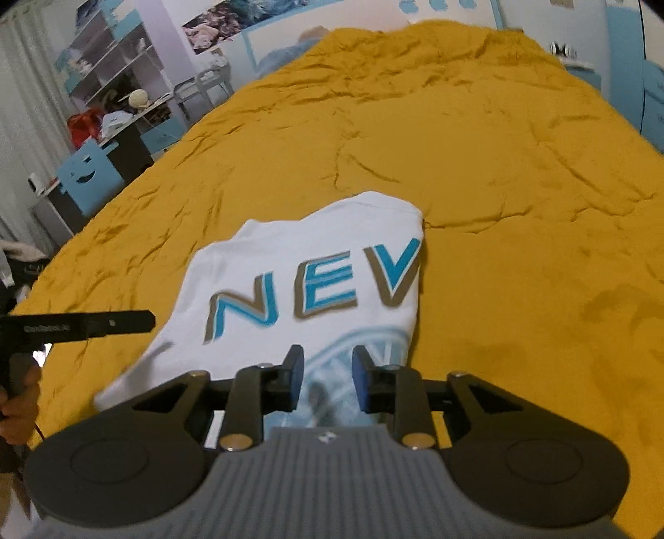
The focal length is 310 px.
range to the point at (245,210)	0.49 metres.
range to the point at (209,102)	1.68 metres.
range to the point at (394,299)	0.23 metres.
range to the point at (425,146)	0.45 metres.
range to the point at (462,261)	0.27 metres.
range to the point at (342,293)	0.25 metres.
